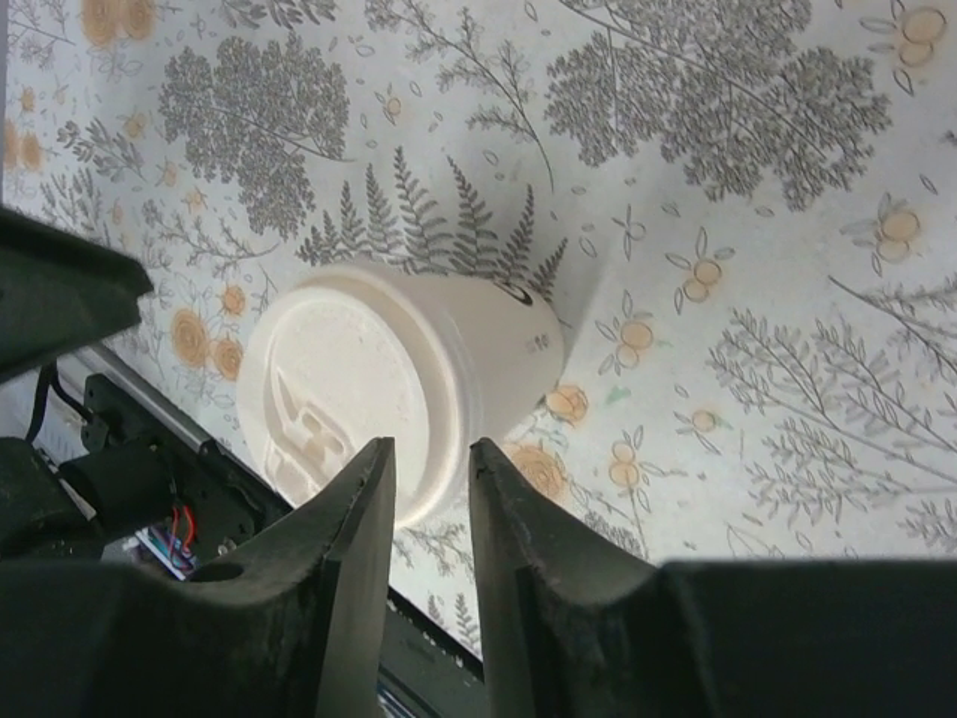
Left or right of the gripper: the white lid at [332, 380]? left
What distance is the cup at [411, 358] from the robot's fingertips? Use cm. about 3.9cm
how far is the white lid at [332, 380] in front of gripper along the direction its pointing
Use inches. about 1.7in
